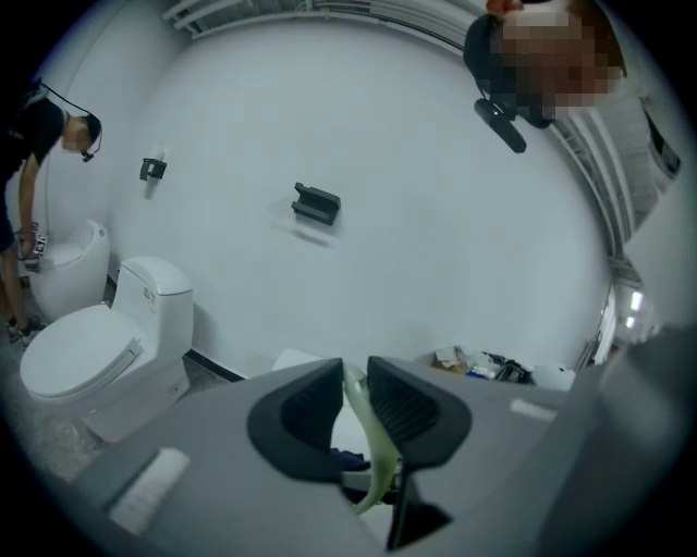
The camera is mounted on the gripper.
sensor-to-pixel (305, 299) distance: 0.691 m
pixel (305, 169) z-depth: 0.596 m
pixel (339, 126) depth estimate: 0.560 m
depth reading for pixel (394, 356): 0.747 m
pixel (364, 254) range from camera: 0.662 m
